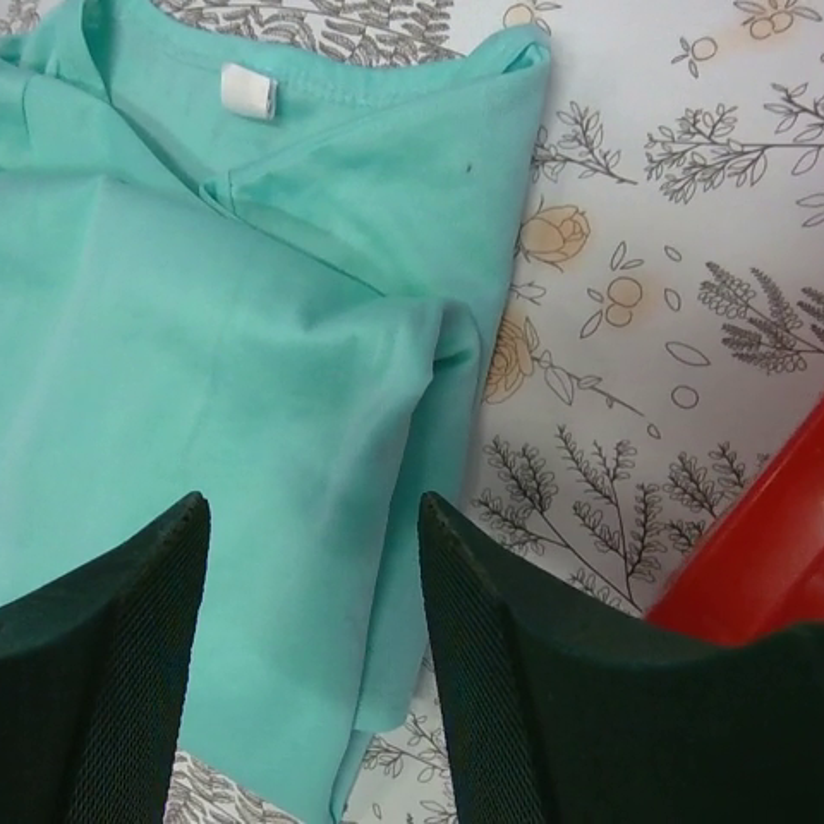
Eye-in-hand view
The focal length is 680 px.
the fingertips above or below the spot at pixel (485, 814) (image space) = above
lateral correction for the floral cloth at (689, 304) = right
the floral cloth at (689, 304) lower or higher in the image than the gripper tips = higher
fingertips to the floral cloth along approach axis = 55 millimeters
